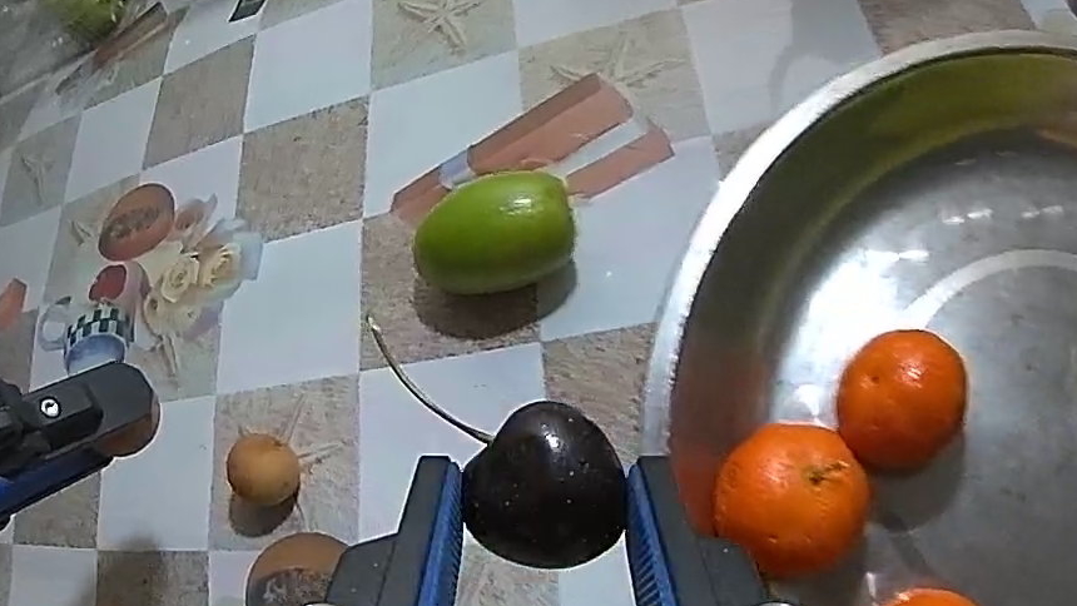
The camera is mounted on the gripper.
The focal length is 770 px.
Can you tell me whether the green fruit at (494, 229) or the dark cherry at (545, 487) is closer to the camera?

the dark cherry

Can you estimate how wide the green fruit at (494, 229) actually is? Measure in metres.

0.037 m

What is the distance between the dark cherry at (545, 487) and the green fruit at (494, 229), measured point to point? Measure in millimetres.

127 mm

